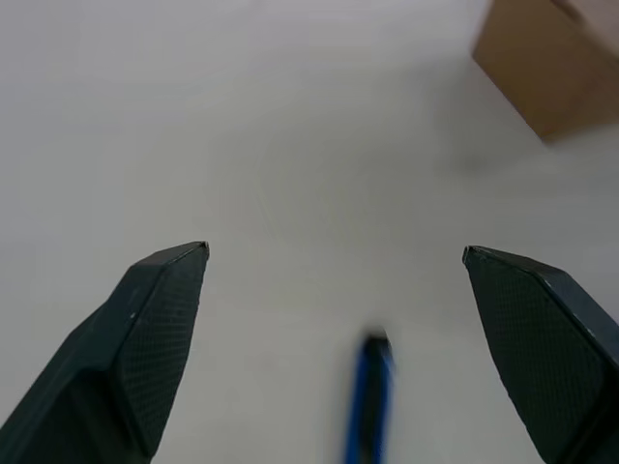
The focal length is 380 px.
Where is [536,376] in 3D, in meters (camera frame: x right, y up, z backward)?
(0.043, -0.027, -0.071)

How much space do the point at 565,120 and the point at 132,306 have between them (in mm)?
240

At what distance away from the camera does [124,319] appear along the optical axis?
0.062m

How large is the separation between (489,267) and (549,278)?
0.019m

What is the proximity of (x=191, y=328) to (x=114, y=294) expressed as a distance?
0.087 ft

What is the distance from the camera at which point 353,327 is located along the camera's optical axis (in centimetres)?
16.7

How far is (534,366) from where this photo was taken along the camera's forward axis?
2.82 inches

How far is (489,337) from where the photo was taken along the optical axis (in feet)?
0.296

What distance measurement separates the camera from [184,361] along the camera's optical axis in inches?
3.32

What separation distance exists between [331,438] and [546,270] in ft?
0.357

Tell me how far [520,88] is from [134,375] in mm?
261

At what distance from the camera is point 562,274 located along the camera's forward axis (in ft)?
0.237

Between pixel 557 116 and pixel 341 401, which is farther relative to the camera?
pixel 557 116

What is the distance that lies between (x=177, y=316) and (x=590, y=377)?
0.244 feet

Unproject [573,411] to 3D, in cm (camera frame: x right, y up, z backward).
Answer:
(4.4, -3.0, -6.2)

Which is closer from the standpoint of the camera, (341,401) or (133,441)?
(133,441)

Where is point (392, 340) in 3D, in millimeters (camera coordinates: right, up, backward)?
(36, -46, -161)

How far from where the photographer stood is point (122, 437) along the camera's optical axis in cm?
6.3

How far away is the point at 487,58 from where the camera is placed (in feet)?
0.829

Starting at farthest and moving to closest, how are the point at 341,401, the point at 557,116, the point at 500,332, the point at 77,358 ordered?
the point at 557,116 > the point at 341,401 > the point at 500,332 > the point at 77,358

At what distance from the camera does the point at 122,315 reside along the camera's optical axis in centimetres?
6.2

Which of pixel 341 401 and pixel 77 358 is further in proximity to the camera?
pixel 341 401

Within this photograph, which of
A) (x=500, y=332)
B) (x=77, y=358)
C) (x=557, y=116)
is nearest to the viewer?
(x=77, y=358)
